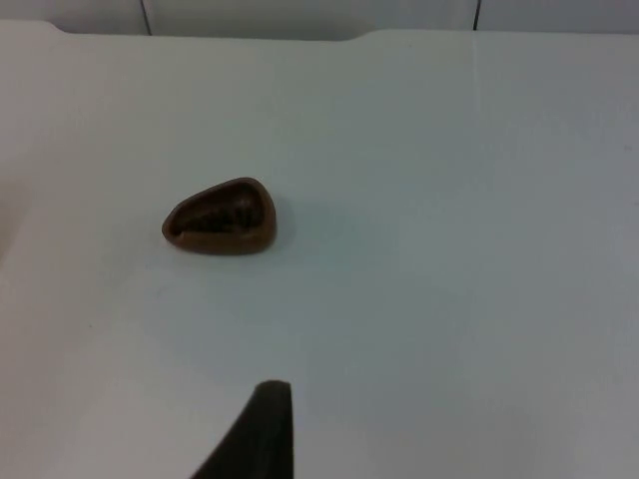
- I'd like the distance from the camera to the spot at pixel column 267, row 421.
A. 10cm B. 18cm C. 34cm D. 5cm
- A
- Compute the norm of the vector from the spot at pixel column 27, row 134 to the cup at column 221, row 216.
A. 44cm B. 145cm C. 80cm D. 24cm
- D
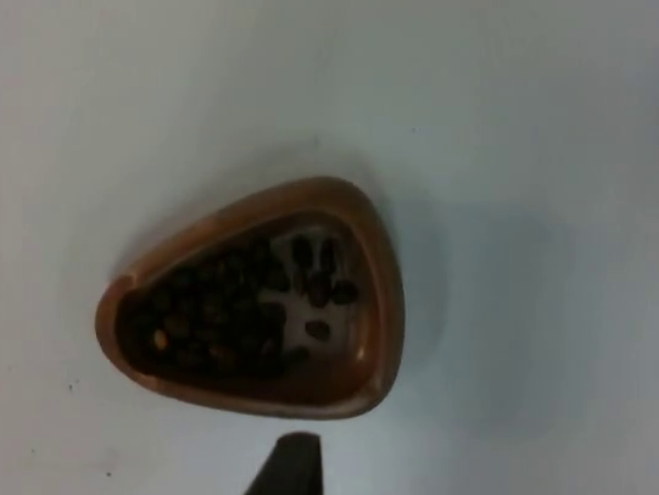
- I'd like the distance from the camera to the spot at pixel column 158, row 71.
A. 12cm B. 24cm
- B
- Compute the norm of the vector from the spot at pixel column 381, row 62 to the cup at column 256, row 305.
A. 6cm B. 12cm C. 5cm D. 9cm
- D
